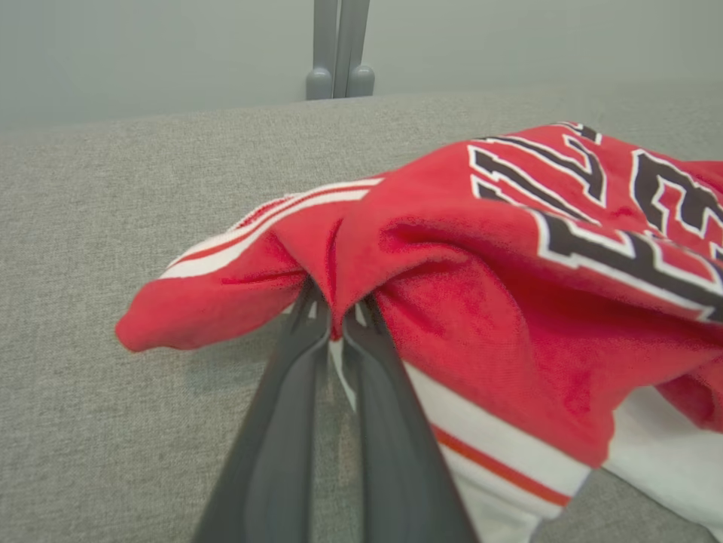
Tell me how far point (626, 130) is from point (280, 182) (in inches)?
10.76

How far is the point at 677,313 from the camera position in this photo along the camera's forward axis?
3.99 inches

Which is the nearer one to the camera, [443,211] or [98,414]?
[443,211]

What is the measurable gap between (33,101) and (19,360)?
50.8 cm

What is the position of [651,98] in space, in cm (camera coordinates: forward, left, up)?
(34.9, -26.6, 15.9)

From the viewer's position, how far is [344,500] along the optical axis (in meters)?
0.13

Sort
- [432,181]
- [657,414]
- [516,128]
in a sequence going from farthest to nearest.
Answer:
[516,128]
[657,414]
[432,181]

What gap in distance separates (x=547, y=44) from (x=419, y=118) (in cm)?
49.4

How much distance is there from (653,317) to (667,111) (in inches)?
12.76

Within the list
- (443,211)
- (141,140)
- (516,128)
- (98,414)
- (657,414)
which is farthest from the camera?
(516,128)

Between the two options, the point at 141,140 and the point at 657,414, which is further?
the point at 141,140

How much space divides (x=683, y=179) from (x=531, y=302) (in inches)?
5.27

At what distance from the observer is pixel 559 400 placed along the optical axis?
106 millimetres

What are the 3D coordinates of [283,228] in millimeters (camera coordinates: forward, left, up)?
(99, 21, 12)

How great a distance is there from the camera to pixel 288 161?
227 millimetres

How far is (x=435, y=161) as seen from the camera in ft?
0.39

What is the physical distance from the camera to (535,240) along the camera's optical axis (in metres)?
0.09

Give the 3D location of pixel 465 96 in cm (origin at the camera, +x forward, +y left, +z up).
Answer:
(31.0, -8.6, 14.6)

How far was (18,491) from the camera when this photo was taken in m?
0.12

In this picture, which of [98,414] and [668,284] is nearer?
[668,284]

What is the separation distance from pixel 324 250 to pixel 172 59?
52.1cm

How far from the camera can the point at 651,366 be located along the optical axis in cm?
11.2

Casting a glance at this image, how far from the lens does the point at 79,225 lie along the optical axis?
179 mm
